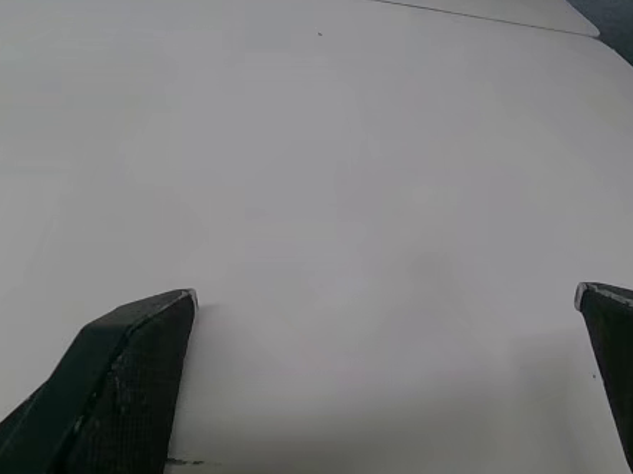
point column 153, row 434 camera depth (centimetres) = 8.2
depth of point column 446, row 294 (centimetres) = 12.7
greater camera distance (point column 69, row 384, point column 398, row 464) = point column 398, row 464
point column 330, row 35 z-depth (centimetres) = 21.1
